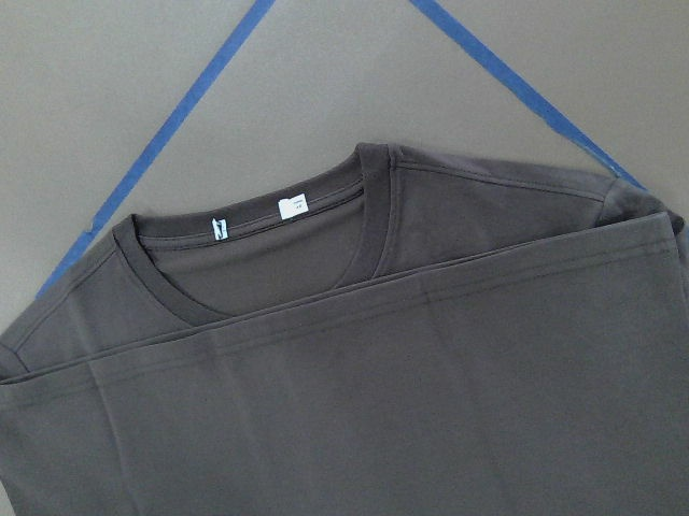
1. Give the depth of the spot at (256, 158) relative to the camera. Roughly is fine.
33 cm
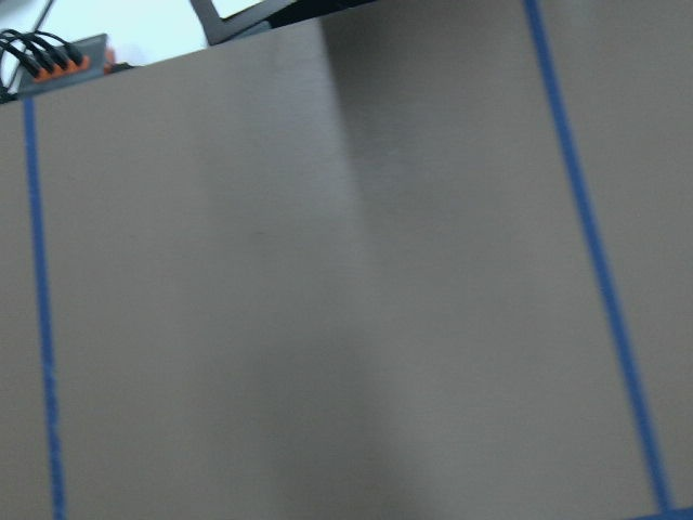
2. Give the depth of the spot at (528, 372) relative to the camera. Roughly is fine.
33 cm
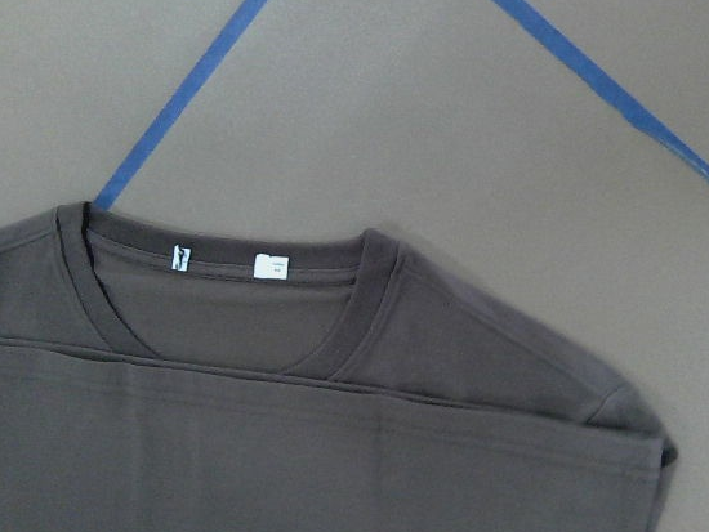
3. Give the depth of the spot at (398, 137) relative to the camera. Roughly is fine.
32 cm
